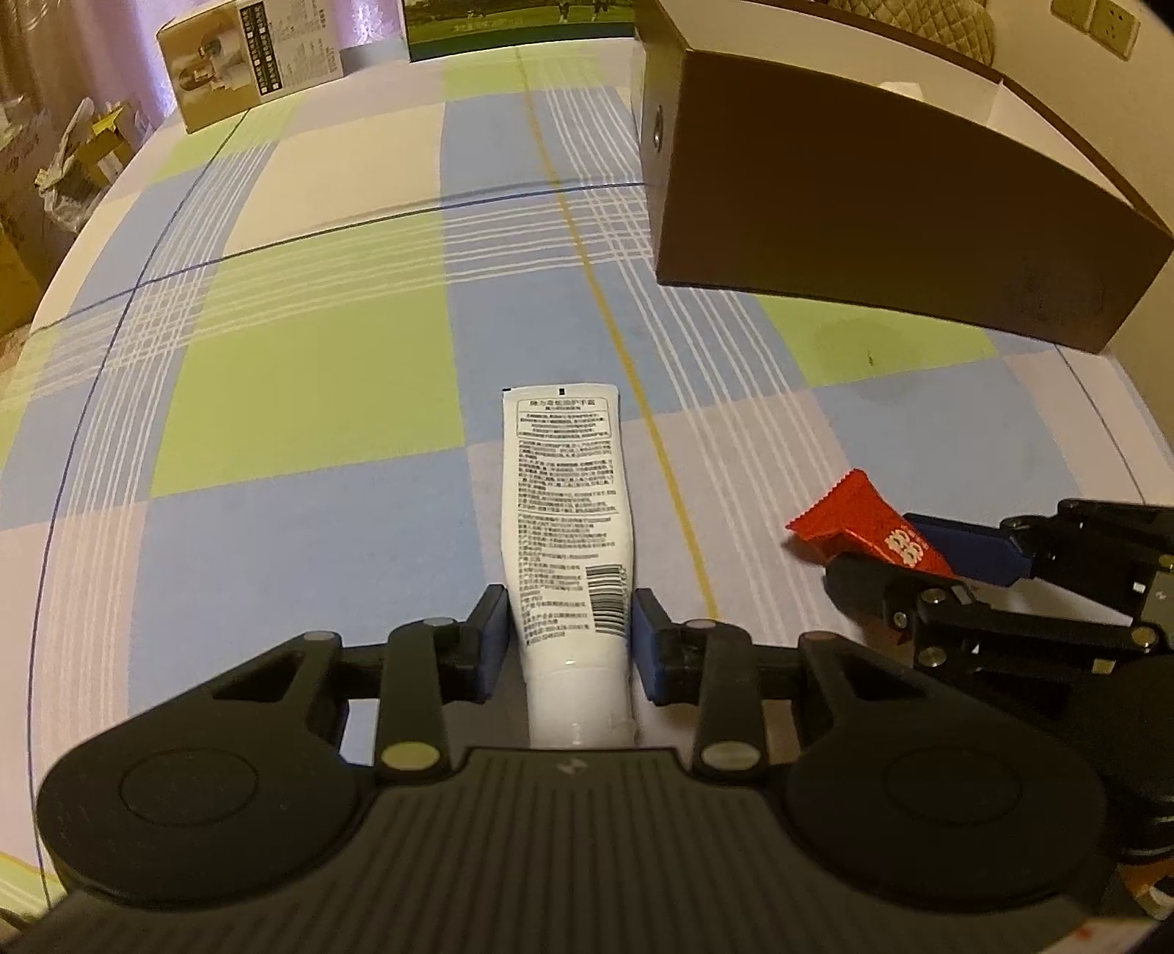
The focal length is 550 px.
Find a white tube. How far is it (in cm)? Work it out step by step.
Pixel: (564, 488)
Opposite edges: (505, 566), (632, 565)
Size in pixels = sqrt((632 - 505)^2 + (566 - 565)^2) = 127 px
True size ≈ 3.7 cm
Depth = focal length * true size / size in pixels = 550 * 3.7 / 127 = 16.0 cm
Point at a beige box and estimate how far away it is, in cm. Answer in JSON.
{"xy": [238, 54], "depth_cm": 34.2}
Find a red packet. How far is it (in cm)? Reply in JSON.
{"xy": [853, 518], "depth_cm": 16.2}
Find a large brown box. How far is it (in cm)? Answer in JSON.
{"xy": [792, 177], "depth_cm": 19.1}
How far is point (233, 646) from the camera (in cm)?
15.7
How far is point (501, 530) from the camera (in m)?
0.18
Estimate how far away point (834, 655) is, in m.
0.09
